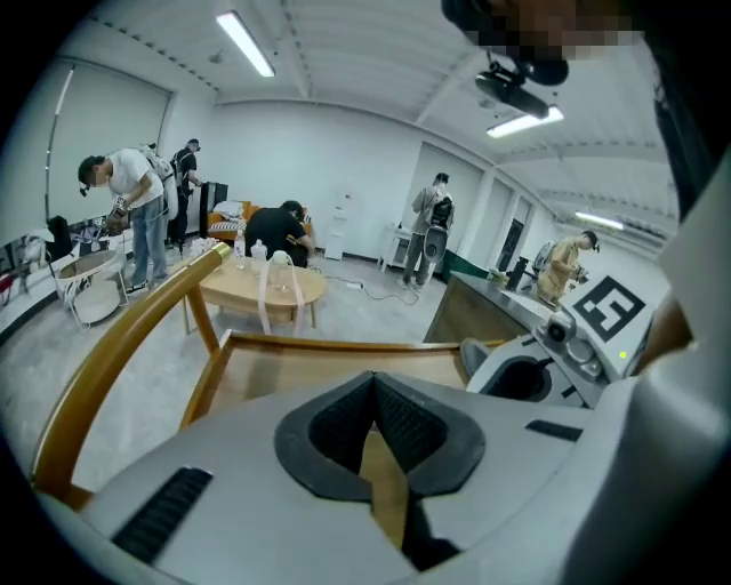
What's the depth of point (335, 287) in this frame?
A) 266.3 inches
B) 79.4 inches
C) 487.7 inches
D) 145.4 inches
B) 79.4 inches

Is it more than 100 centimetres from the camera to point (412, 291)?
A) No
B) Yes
B) Yes

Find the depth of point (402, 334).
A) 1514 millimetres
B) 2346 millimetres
A) 1514 millimetres

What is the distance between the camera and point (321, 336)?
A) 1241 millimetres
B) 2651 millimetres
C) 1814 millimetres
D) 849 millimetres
A) 1241 millimetres

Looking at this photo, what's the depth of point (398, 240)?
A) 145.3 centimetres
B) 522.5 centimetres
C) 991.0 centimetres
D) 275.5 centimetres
D) 275.5 centimetres

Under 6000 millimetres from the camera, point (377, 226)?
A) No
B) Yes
B) Yes

